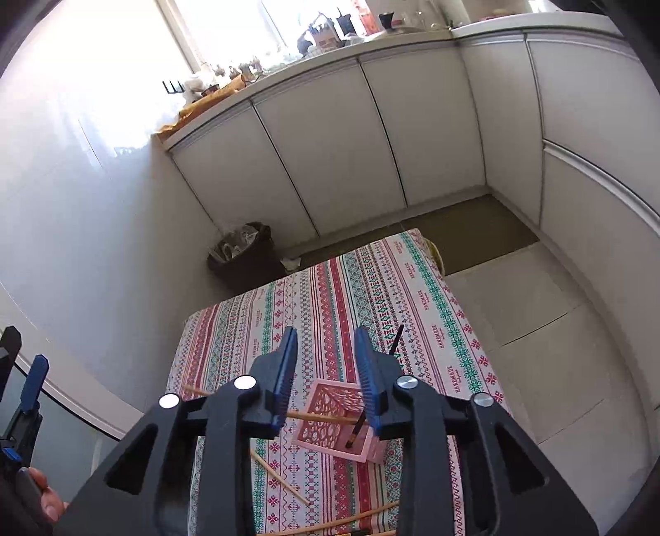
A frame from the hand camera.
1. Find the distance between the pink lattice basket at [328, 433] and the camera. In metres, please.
about 0.228 metres
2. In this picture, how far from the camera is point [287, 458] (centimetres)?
about 27.7 centimetres
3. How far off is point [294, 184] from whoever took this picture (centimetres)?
about 92.7 centimetres
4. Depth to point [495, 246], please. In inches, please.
about 30.1 inches
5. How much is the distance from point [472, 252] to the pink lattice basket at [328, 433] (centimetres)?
about 80.7 centimetres
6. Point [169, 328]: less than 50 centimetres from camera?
no
